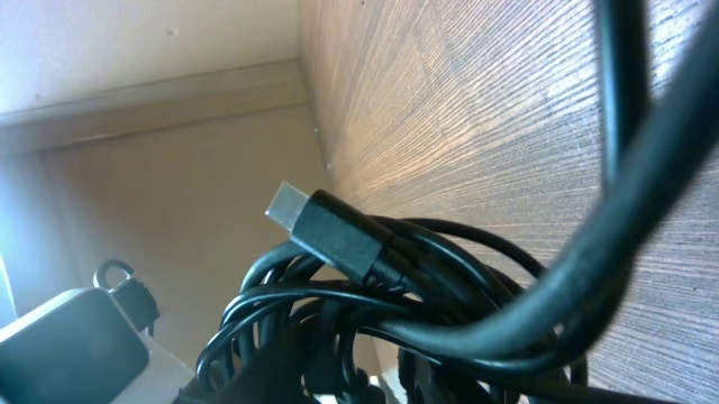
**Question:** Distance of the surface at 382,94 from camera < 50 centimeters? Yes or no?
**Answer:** yes

